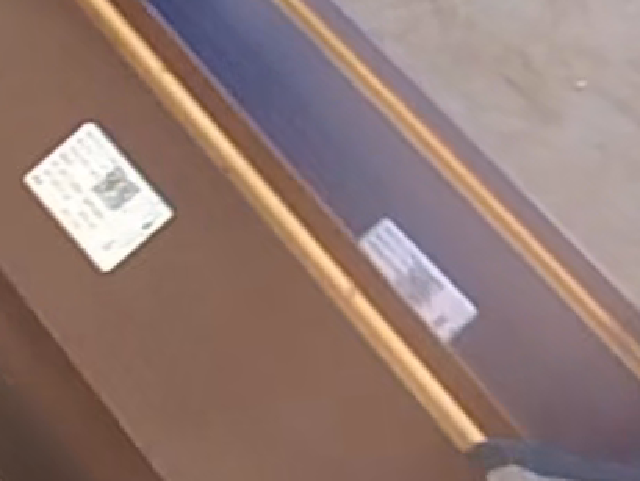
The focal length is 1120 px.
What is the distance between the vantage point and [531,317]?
0.541 meters

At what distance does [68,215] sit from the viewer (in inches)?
19.61

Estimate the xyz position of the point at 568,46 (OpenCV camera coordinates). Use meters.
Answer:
(0.257, -0.203, 1.216)

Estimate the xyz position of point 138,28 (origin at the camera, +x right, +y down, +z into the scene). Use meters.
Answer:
(-0.085, -0.098, 0.515)

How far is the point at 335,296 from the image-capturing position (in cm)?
49.6

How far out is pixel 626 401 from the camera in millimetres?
524

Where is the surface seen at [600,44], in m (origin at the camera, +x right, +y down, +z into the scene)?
(0.290, -0.205, 1.221)

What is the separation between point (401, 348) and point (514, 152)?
731mm

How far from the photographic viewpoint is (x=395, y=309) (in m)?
0.487

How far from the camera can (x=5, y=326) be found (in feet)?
1.675

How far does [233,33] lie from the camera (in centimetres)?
56.5

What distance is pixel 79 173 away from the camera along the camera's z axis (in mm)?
502

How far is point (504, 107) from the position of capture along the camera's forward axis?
46.93 inches
